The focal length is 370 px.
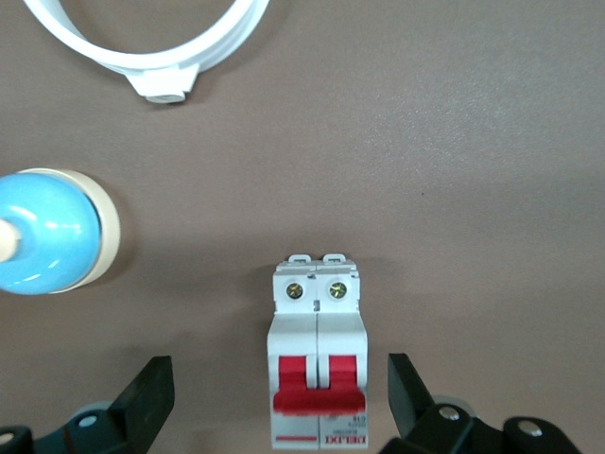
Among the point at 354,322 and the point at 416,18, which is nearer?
the point at 354,322

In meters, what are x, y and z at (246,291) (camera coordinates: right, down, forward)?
(-0.031, 0.033, 0.194)

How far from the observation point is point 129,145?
0.19m

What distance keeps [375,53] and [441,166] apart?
65 millimetres

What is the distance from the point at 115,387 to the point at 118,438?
0.13m

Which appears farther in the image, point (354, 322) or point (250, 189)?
point (250, 189)

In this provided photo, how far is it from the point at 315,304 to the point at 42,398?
17.4cm

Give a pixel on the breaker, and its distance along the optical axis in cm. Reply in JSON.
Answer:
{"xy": [317, 354], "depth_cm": 12.8}

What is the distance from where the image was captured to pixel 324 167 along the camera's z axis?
0.19m

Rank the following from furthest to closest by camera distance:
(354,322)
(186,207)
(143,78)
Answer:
1. (186,207)
2. (143,78)
3. (354,322)

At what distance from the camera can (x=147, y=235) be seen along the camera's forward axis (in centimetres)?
19.3

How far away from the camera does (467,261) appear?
0.615ft

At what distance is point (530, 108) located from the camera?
7.03 inches

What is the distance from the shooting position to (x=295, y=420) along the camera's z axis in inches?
5.04

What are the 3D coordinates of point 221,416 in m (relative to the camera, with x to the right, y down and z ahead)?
(-0.046, 0.104, 0.201)

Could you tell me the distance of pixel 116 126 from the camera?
0.614ft

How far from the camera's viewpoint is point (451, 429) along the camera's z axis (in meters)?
0.10

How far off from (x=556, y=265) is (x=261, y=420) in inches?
6.94
